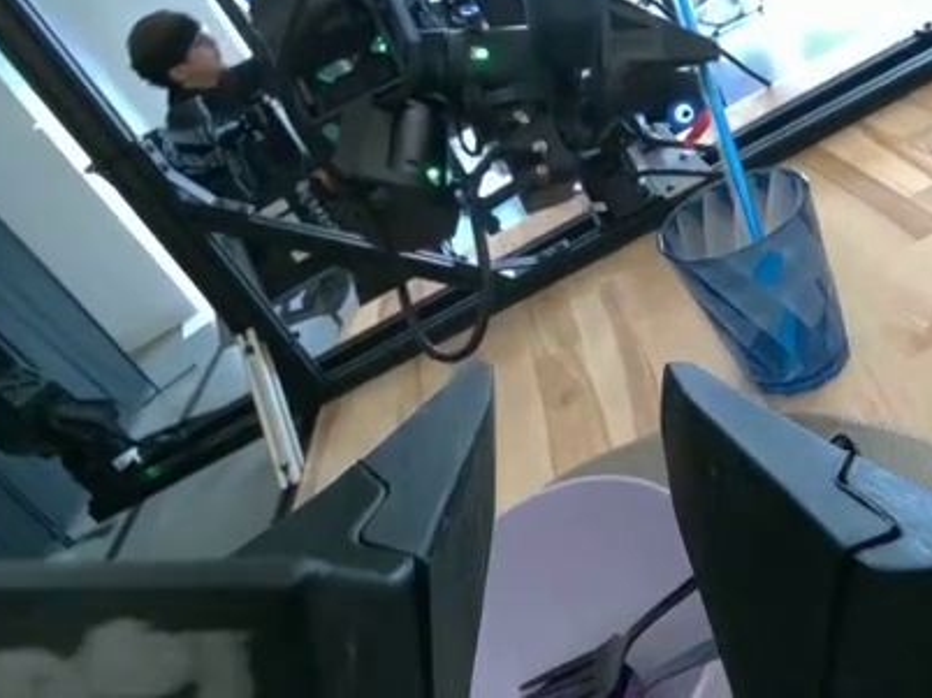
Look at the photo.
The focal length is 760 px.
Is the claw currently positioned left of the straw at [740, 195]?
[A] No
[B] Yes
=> [B]
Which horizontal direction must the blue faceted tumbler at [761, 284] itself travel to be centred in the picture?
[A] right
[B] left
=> [B]
